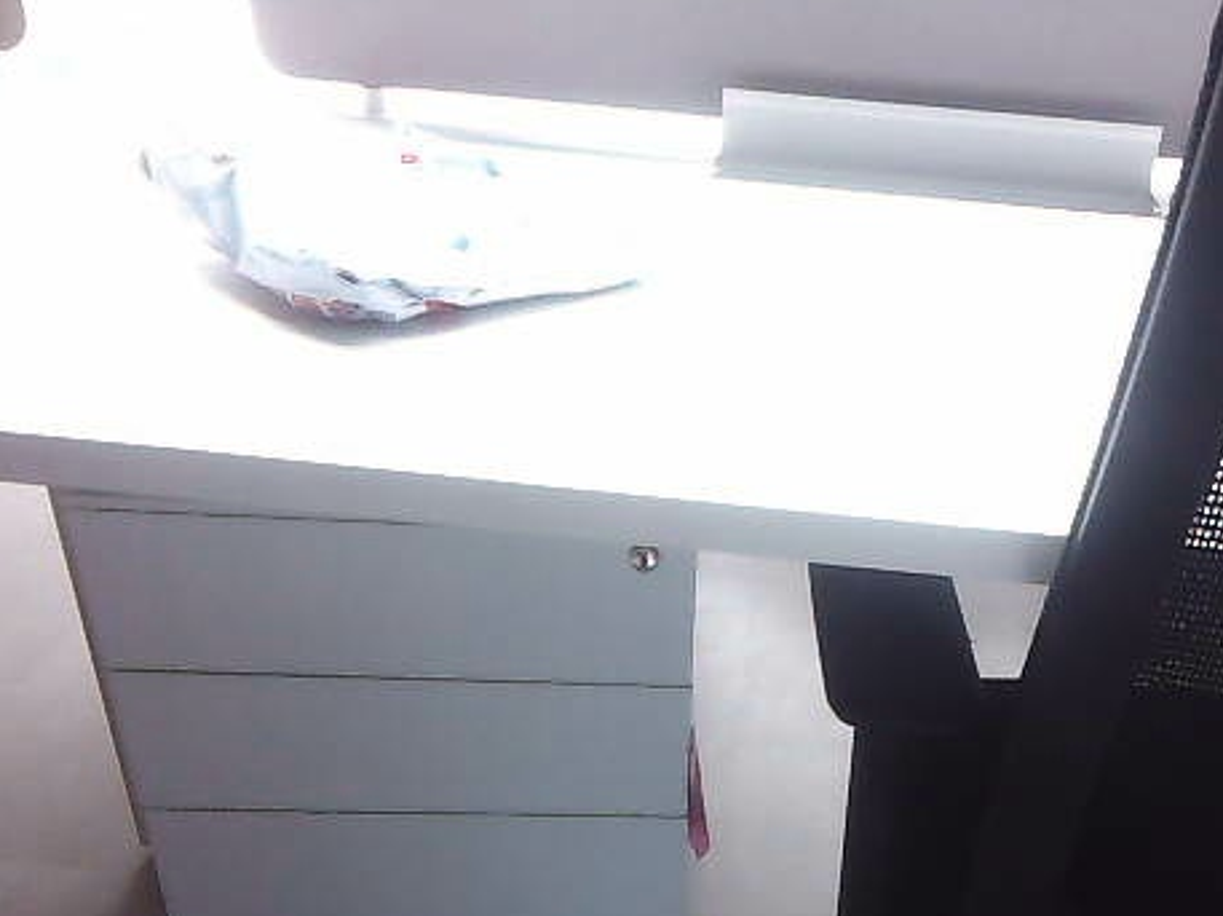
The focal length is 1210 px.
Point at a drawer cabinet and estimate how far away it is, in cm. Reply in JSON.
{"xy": [389, 775], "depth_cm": 87.6}
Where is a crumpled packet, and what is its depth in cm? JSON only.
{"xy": [378, 226], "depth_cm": 66.4}
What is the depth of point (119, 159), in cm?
88.5
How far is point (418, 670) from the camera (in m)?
0.830
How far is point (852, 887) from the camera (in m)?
0.674
